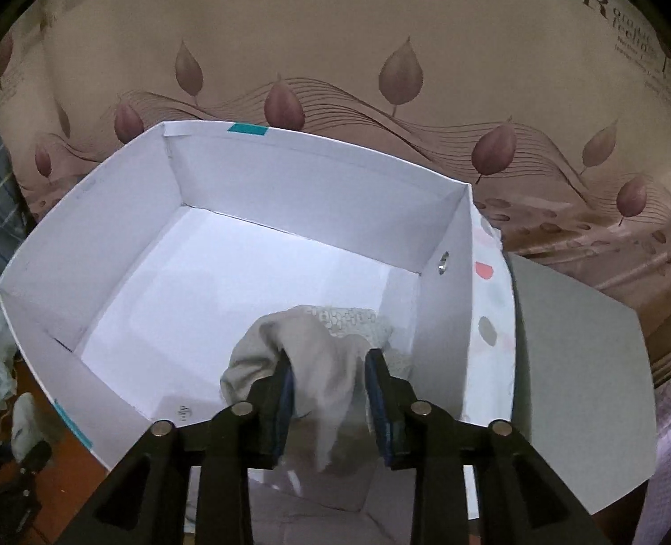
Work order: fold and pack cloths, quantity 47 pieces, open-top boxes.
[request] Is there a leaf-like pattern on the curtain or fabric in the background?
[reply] Yes, there is.
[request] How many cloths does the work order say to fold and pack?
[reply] The work order says to fold and pack 47 pieces.
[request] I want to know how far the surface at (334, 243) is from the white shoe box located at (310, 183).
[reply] 65 mm
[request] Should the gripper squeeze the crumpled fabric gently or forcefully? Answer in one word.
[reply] Gently
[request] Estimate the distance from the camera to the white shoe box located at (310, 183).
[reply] 221 mm
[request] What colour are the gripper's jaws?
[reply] The gripper's jaws are black.
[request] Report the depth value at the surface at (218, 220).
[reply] 275 mm
